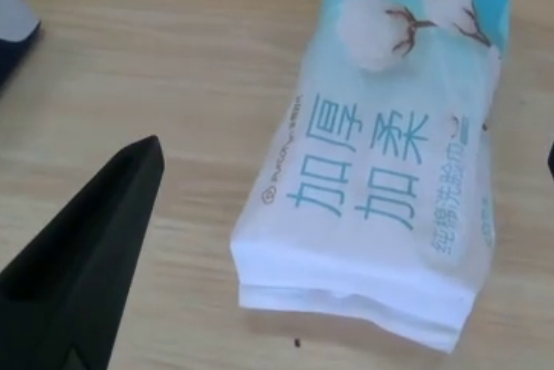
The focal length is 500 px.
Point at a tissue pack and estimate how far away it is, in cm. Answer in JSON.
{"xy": [363, 237], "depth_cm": 20.4}
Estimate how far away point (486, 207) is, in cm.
22.0
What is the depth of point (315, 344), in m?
0.24
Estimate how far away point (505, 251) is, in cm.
25.6
